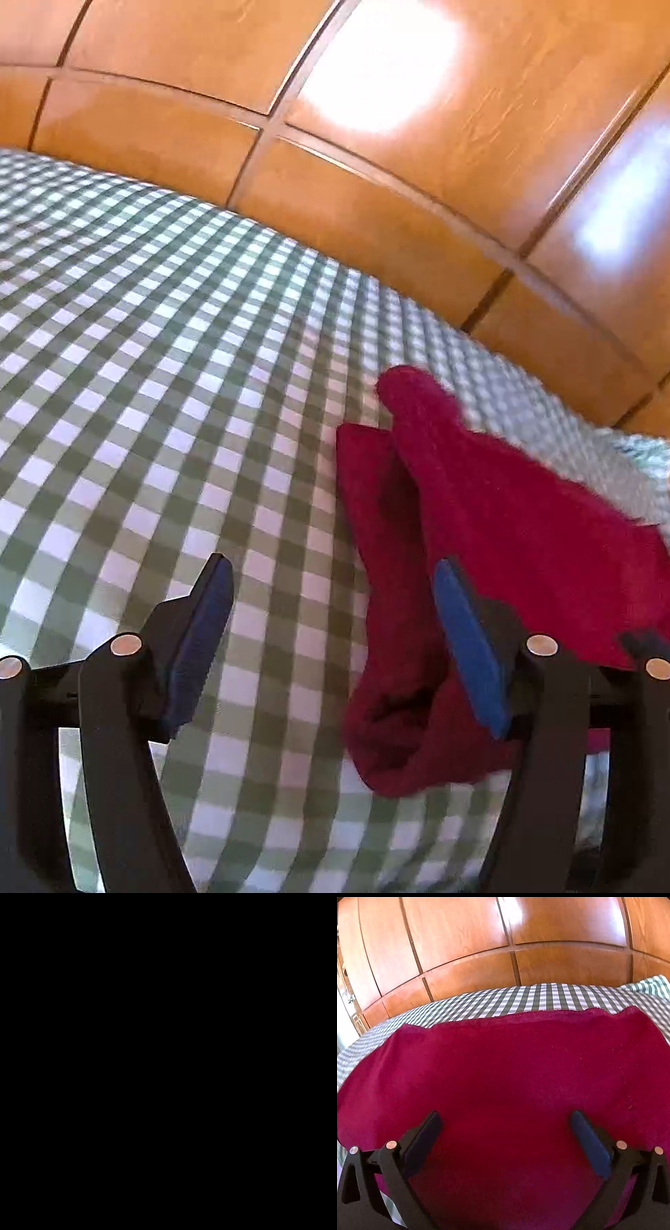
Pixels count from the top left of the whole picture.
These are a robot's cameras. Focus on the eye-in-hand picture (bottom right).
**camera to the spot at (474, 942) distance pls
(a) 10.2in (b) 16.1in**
b

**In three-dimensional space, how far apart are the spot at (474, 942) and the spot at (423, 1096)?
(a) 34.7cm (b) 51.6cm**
b

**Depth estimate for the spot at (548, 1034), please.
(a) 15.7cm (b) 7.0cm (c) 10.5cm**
a

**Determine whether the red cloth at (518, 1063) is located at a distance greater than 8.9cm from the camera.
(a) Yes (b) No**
a

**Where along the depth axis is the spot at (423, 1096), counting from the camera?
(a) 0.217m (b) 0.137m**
b

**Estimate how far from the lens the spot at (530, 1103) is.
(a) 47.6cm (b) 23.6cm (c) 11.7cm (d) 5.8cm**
c

